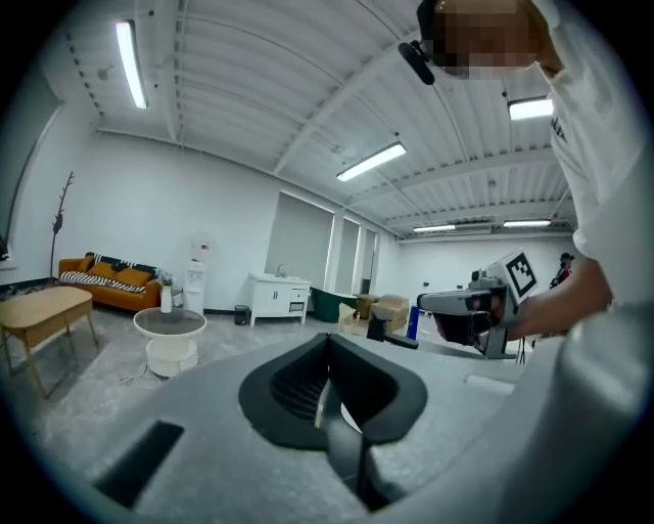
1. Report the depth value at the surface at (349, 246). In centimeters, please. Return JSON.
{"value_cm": 436.0}
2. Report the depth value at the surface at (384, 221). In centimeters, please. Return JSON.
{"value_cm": 472.7}
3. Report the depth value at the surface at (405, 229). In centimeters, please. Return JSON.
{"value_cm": 513.6}
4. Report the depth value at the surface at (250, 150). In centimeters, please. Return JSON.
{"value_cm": 226.8}
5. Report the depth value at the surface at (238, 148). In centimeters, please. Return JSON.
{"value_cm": 219.0}
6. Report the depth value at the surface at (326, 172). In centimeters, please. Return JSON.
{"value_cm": 280.1}
